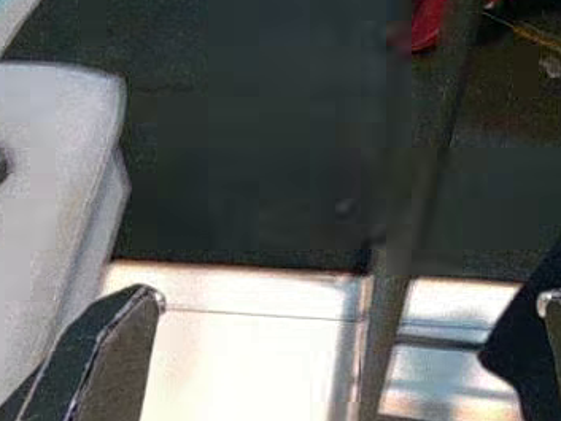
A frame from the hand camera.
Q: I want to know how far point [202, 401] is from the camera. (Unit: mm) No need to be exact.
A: Roughly 857 mm
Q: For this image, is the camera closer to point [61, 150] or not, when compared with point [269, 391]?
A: Yes
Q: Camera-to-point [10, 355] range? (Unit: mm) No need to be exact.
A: Roughly 582 mm
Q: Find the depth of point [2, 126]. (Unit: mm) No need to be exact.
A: Roughly 750 mm
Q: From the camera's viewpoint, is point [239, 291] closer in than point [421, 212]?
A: No
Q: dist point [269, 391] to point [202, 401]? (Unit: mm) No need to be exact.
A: Roughly 89 mm
